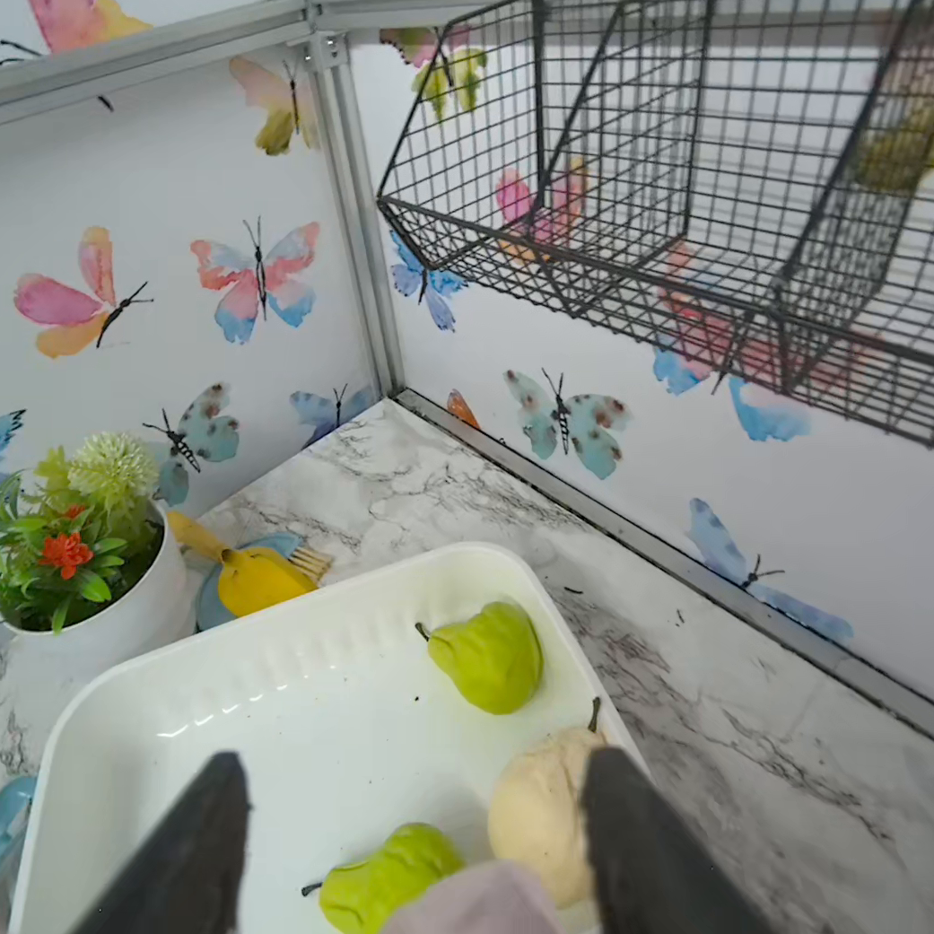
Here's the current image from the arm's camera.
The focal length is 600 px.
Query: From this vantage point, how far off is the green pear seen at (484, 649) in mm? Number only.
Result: 412
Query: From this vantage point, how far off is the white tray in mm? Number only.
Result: 475
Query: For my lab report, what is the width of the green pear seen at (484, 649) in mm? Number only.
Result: 64
